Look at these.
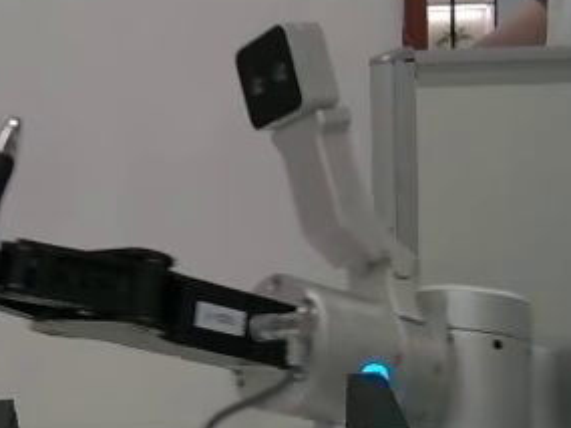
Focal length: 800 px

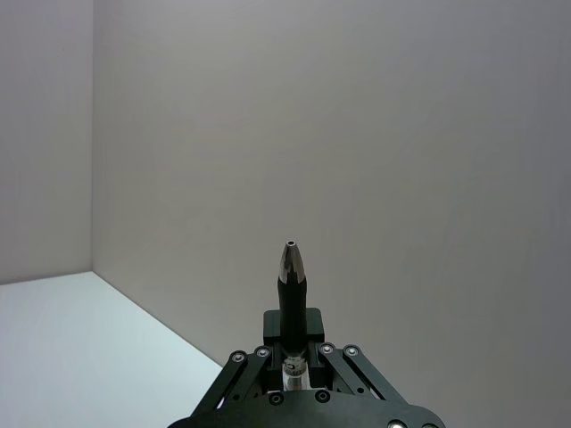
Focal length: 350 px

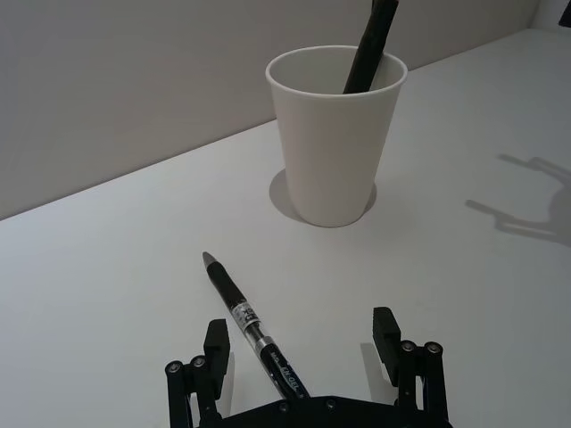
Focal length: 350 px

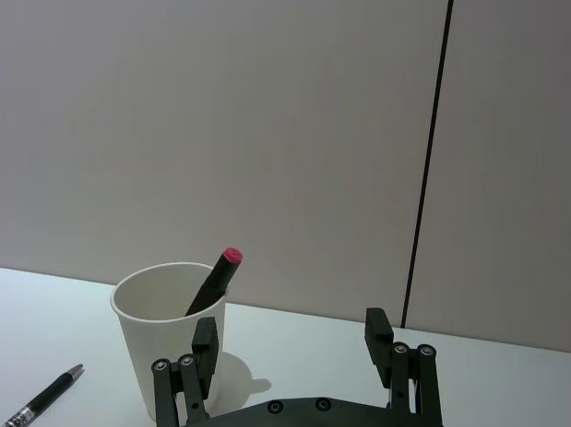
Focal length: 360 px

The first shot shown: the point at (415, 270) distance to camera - 38.3 cm
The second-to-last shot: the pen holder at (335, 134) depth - 20.8 cm
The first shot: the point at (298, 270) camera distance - 78.1 cm
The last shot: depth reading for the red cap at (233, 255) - 26.4 cm
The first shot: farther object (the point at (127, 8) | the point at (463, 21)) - the point at (463, 21)
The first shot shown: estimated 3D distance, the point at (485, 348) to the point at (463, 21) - 351.3 cm
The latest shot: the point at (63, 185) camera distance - 46.1 cm
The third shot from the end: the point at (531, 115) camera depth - 24.6 cm
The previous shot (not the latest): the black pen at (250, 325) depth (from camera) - 20.1 cm
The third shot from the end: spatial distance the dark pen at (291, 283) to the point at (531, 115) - 22.9 cm
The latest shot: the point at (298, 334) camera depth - 40.6 cm
